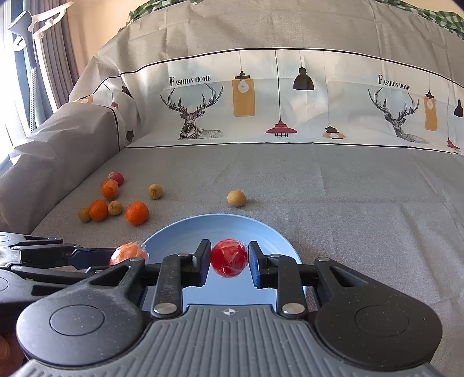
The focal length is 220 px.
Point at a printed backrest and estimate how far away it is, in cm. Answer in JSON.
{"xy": [261, 101], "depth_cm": 55.3}
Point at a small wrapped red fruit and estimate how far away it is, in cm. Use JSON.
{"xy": [229, 257], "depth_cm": 12.7}
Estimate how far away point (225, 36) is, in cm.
49.4
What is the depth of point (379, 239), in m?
0.245
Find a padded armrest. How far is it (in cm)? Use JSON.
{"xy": [58, 151], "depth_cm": 34.4}
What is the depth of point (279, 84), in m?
0.524
